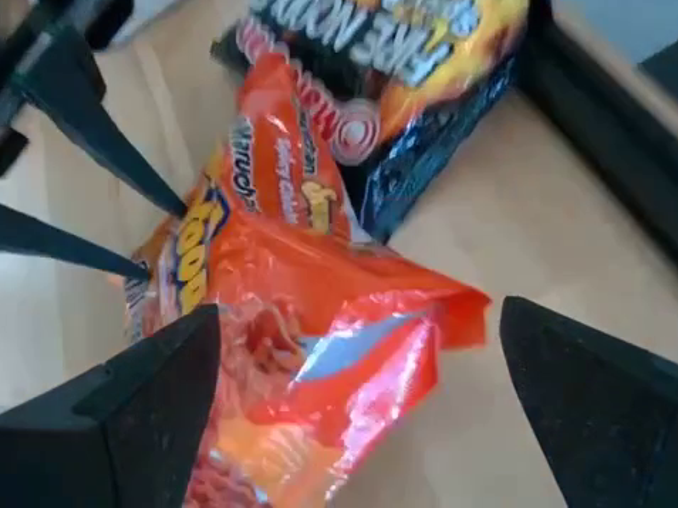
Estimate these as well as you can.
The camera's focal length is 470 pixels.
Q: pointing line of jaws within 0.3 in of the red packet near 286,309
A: No.
